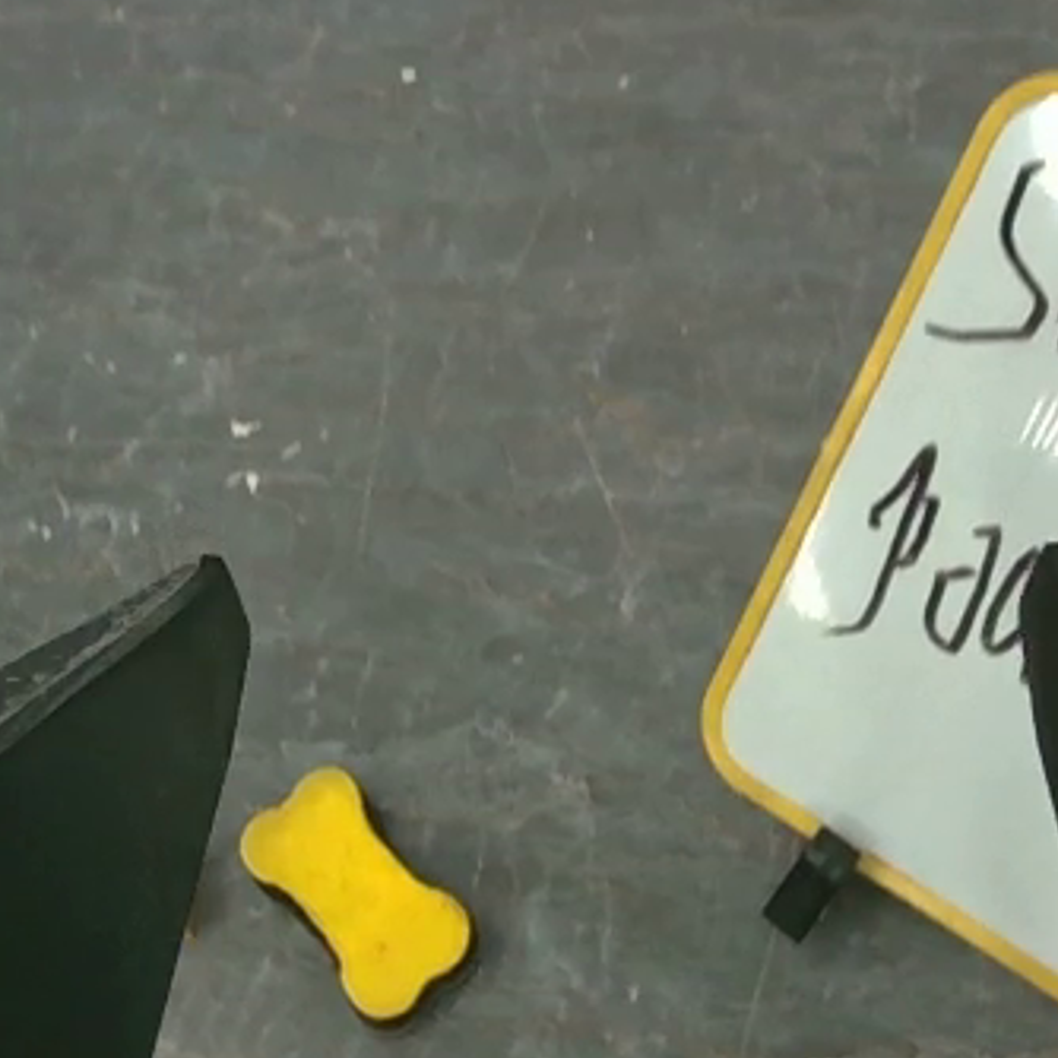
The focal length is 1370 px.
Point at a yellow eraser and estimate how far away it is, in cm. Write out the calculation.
Position in the image: (397, 929)
Endpoints: (276, 805), (432, 984)
Apparent size = √((432 - 276)² + (984 - 805)²) = 237 px
True size ≈ 6.9 cm
Depth = focal length × true size / apparent size = 1370 × 6.9 / 237 = 39.9 cm
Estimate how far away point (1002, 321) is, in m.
0.351
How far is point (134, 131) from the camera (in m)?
0.602
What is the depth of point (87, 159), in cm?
59.4
